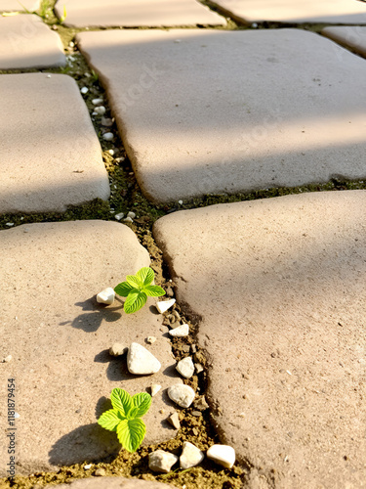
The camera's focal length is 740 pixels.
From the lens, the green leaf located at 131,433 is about 49.3 cm away.
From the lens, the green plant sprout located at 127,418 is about 48.8 cm away.
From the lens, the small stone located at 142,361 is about 53.2 cm away.
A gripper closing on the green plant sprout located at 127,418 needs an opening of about 4.1 cm.
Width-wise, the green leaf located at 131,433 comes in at 1.8 cm.
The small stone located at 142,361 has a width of 2.5 cm.
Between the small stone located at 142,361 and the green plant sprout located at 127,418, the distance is 5.4 cm.
